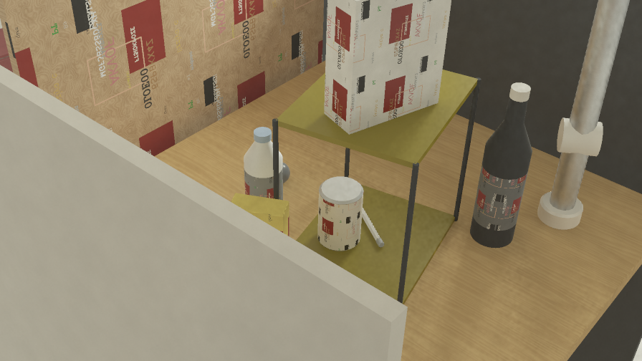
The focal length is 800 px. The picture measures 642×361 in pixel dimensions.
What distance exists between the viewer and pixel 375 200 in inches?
58.26

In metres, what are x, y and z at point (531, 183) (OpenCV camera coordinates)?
(0.405, 0.006, 1.548)

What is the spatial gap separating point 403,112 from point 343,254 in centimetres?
30.0

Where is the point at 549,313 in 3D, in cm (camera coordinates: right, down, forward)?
(36.3, 21.2, 127.8)

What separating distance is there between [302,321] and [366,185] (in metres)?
0.889

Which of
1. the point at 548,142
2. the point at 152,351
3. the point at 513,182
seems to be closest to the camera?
the point at 152,351

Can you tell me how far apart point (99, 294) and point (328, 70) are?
44.6 cm

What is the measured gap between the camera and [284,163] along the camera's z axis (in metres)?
1.516

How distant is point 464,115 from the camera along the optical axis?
179.8cm

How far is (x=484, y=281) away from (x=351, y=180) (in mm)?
276

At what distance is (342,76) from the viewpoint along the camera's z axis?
110.6cm

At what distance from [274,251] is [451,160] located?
1.019 metres

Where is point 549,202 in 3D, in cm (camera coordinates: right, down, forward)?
(41.2, 3.9, 144.6)

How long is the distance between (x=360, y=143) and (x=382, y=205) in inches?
14.19

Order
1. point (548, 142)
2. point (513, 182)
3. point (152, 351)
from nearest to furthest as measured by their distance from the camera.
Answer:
point (152, 351), point (513, 182), point (548, 142)

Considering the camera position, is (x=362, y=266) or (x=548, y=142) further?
(x=548, y=142)

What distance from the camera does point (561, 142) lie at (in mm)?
1345

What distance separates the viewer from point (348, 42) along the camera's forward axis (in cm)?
106.6

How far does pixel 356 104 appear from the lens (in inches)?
44.06

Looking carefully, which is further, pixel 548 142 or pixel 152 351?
pixel 548 142

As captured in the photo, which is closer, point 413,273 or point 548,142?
point 413,273

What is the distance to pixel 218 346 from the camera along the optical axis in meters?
0.773

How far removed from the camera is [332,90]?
1.142 metres
